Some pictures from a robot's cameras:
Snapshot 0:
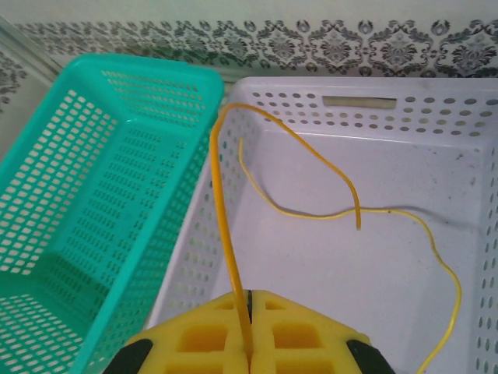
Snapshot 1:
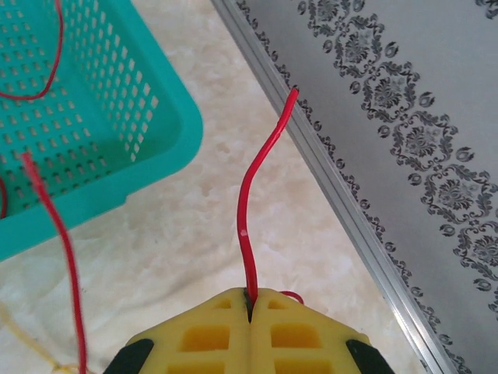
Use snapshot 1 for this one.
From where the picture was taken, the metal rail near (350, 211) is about 38 cm away.
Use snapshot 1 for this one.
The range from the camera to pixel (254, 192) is 30 cm.
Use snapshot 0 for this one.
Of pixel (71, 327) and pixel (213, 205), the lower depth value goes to pixel (213, 205).
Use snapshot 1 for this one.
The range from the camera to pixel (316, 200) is 32 cm.
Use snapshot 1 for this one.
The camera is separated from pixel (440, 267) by 32 cm.
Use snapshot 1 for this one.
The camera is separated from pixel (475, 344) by 32 cm.
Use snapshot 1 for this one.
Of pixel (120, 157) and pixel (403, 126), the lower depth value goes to pixel (120, 157).
